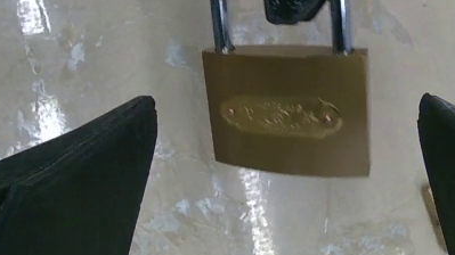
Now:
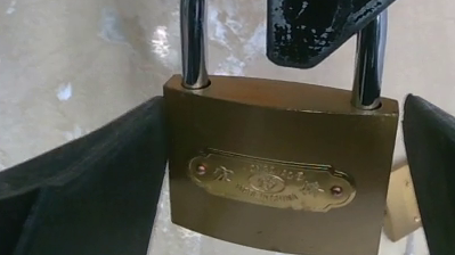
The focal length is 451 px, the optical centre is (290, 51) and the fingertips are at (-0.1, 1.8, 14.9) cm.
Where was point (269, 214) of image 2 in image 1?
[284, 144]
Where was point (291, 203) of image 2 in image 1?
[297, 132]
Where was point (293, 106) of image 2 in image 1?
[288, 55]
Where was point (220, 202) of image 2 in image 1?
[247, 136]
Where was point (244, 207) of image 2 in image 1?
[265, 139]
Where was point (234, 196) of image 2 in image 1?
[256, 130]
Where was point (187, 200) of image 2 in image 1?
[226, 138]
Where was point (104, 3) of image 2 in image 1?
[170, 35]
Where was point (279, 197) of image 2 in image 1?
[288, 128]
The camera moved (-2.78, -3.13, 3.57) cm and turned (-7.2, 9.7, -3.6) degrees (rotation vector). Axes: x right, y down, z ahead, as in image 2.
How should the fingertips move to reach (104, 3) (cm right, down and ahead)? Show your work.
Match in image 1: (170, 35)
Lens distortion: small
With the camera's turn undone = (170, 35) rotated by (7.2, -9.7, 3.6) degrees = (84, -36)
Shift in y = -36 - 3 = -39 px
Pixels from centre = -36 - 51 = -87 px
Depth = (focal length * move down - pixels from centre * move ahead) / shift = (451 * (-3.13) - (-87) * 3.57) / (-39) = (-1411.63 - (-310.59)) / (-39) = -1101.04 / (-39) = 28.2 cm
Right of the camera: about -11.8 cm
Down from the camera: about -3.0 cm
Offset = (right, down, depth) - fingertips = (-11.8, -3.0, 28.2) - (-0.1, 1.8, 14.9) = (-11.7, -4.8, 13.3) cm
Would the fingertips close on that exact spot? no
